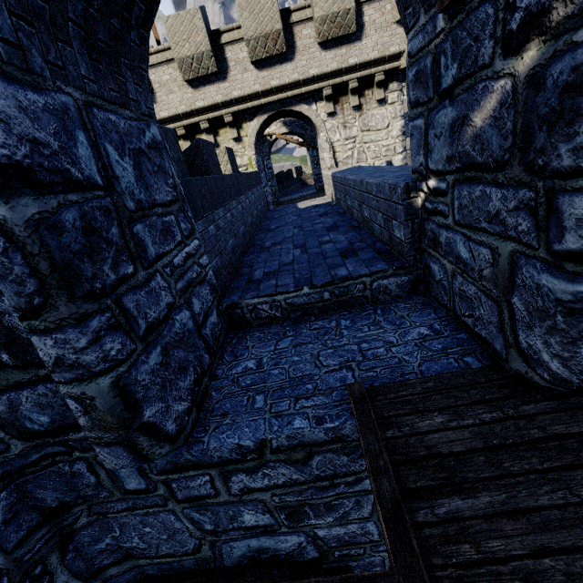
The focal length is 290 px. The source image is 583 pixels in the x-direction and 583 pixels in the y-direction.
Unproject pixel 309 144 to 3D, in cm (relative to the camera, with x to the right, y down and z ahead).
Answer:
(117, -968, 1917)

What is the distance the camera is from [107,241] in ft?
6.71

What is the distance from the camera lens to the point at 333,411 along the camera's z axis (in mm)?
2535

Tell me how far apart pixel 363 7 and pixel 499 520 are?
14.1 meters

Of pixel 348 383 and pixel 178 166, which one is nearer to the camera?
pixel 348 383

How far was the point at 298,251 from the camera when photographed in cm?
571

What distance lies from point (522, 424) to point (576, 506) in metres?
0.52

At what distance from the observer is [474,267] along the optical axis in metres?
2.62

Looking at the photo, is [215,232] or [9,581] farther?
[215,232]

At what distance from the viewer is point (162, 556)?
3137mm

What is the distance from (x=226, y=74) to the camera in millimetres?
10891

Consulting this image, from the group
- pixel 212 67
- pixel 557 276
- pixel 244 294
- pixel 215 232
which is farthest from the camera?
pixel 212 67

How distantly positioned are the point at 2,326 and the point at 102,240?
0.93 m

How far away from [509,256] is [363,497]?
2466 millimetres

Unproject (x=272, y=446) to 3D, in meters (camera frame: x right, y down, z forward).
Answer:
(-0.16, 1.33, 2.49)

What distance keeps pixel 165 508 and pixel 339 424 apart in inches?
76.7

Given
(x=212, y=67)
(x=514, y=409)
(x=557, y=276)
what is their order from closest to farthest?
(x=557, y=276)
(x=514, y=409)
(x=212, y=67)

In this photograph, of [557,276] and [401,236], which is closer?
[557,276]

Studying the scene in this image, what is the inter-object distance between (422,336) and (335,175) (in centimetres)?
683

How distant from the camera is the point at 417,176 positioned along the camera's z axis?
11.2ft

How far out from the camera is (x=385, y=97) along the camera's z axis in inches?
456

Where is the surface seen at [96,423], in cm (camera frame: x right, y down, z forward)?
(-136, 91, 202)

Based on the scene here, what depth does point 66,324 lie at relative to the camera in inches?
68.3
